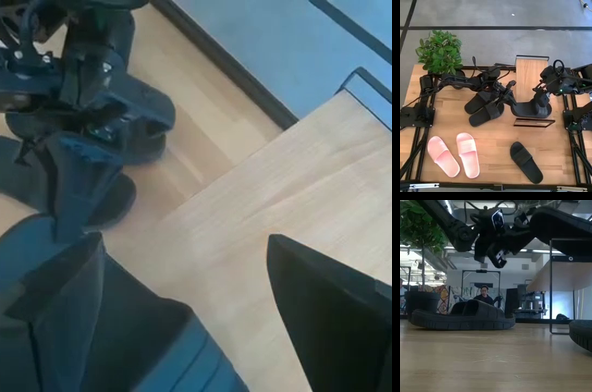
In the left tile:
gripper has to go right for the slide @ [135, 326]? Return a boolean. false
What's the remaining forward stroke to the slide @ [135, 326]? 117 millimeters.
